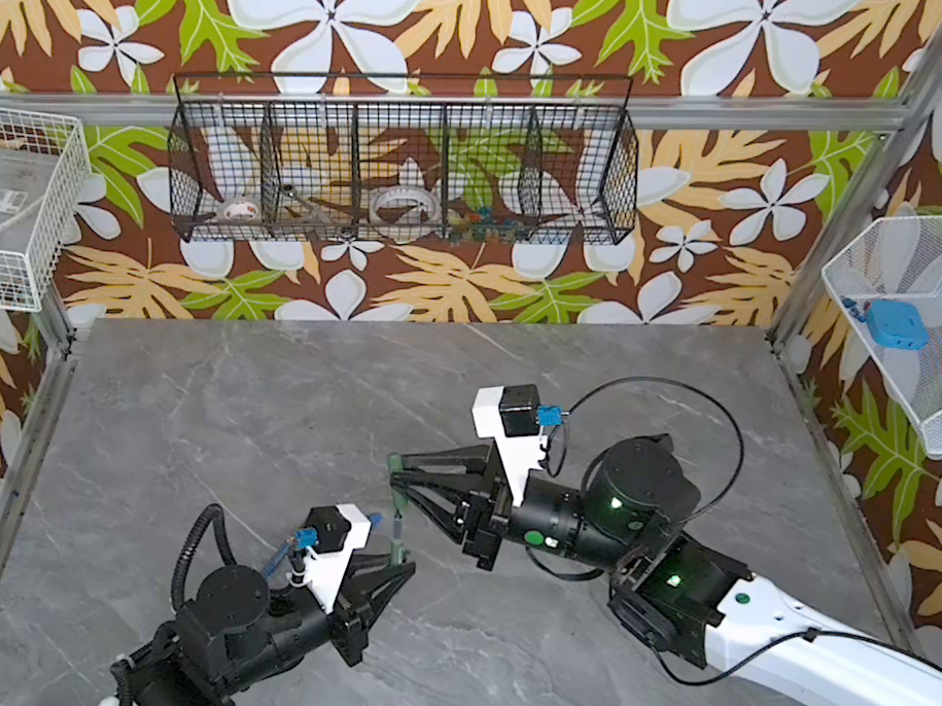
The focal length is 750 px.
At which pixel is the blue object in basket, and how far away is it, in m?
(894, 321), 0.873 m
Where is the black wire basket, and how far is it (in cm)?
(272, 160), 99.1 cm
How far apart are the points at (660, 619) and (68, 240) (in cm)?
98.8
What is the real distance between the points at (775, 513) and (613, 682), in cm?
35.2
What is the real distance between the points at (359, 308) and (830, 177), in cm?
70.5
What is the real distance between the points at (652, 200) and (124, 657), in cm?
90.1
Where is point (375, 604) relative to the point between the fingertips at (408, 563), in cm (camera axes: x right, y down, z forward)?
-3.2, 3.5, -1.9
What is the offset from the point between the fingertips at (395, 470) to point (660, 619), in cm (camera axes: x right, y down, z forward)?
19.4, 10.3, -8.6
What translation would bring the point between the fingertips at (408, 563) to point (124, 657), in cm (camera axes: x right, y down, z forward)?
-24.3, 5.9, -9.9
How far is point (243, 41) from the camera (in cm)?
90.0
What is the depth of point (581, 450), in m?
0.57
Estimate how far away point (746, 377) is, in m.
1.18
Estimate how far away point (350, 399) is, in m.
1.15
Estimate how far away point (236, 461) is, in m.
1.08
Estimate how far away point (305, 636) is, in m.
0.66
